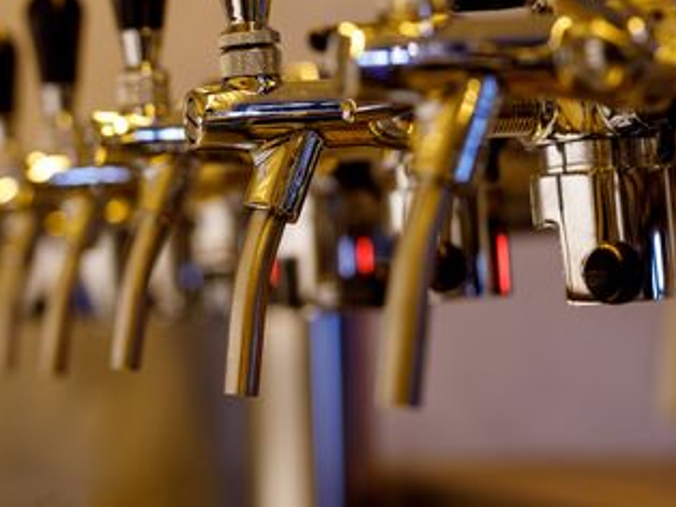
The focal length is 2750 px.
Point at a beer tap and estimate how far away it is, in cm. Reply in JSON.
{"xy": [262, 87], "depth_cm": 115.4}
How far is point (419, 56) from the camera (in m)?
1.009
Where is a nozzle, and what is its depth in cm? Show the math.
Location: (425, 226)
Edges: (383, 402), (468, 80)
Span in the image = √((468 − 383)² + (402 − 80)²) = 333 px
True span ≈ 12.1 cm
Depth = focal length × true span / span in the image = 2750 × 12.1 / 333 = 99.9 cm
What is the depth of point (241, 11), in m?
1.173
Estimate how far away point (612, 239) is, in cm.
117.1
